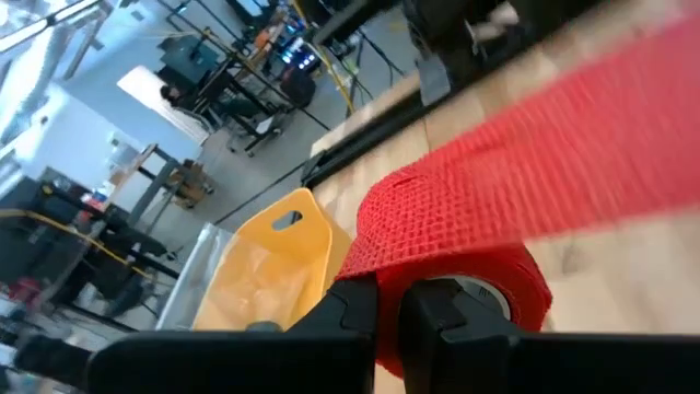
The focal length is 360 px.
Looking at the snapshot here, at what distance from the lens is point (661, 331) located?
0.754 feet

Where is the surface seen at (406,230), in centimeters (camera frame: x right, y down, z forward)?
(1.4, 0.8, 9.0)

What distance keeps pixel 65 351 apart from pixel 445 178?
1876 millimetres

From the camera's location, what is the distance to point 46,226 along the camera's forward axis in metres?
2.094

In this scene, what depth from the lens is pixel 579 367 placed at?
0.035 m

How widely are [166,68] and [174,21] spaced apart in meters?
0.736

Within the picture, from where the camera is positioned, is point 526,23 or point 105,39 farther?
point 105,39

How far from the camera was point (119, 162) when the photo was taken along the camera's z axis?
410.6 centimetres

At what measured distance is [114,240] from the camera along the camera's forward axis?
2.512 metres

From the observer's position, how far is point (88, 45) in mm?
4017

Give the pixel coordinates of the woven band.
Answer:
(459,236)

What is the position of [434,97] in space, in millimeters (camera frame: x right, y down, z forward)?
(131, -164, 567)

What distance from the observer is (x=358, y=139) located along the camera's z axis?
2.212 feet

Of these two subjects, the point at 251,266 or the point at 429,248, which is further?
the point at 251,266

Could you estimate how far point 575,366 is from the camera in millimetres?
35

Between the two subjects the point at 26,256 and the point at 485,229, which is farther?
the point at 26,256

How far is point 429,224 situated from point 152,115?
5026mm

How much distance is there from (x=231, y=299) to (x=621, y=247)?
43.3 centimetres
